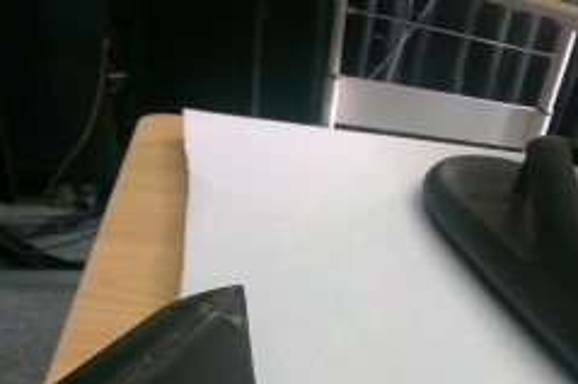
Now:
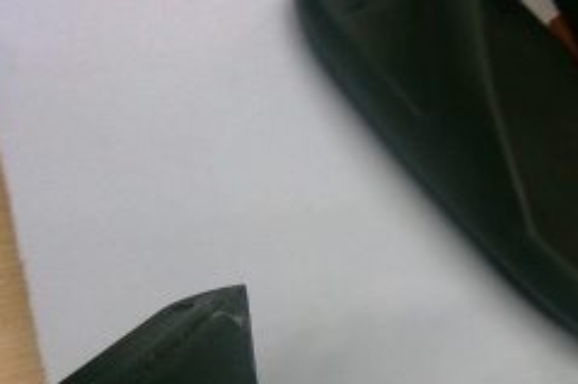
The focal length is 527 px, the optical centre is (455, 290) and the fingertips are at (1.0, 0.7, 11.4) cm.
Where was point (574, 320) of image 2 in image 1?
out of view
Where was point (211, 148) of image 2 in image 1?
[342, 267]
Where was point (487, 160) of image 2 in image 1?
out of view
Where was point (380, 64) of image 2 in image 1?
[494, 225]
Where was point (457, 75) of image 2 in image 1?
[557, 226]
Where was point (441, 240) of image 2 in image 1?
[532, 361]
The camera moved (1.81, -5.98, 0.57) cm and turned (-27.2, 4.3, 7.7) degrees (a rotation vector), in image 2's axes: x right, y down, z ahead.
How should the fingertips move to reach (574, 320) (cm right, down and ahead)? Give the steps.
Match in image 1: out of view, so can't triangulate
Estimated depth ≈ 18.1 cm
Right of the camera = (x - centre x) * depth / focal length = (574 - 455) * 18.1 / 527 = 4.1 cm
Down from the camera = (y - centre y) * depth / focal length = (320 - 290) * 18.1 / 527 = 1.0 cm
From the fingertips = (right, down, depth) - fingertips = (4.1, 1.0, 18.1) - (1.0, 0.7, 11.4) = (3.1, 0.3, 6.7) cm
If I closed now, would that point be between the fingertips? no
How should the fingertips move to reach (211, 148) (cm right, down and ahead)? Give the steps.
Match in image 1: (342, 267)
Lens distortion: small
Without the rotation = (342, 267) rotated by (27.2, -4.3, -7.7) degrees = (258, 9)
Disparity in y = 9 - 148 = -139 px
Pixels from centre = 9 - 290 = -281 px
Depth = (focal length * move down - pixels from centre * move ahead) / disparity = (527 * (-5.98) - (-281) * 0.57) / (-139) = (-3151.46 - (-160.17)) / (-139) = -2991.29 / (-139) = 21.5 cm
Right of the camera = (x - centre x) * depth / focal length = (211 - 455) * 21.5 / 527 = -10.0 cm
Down from the camera = (y - centre y) * depth / focal length = (148 - 290) * 21.5 / 527 = -5.8 cm
From the fingertips = (right, down, depth) - fingertips = (-10.0, -5.8, 21.5) - (1.0, 0.7, 11.4) = (-11.0, -6.5, 10.1) cm
If I closed now, would that point be between the fingertips? no
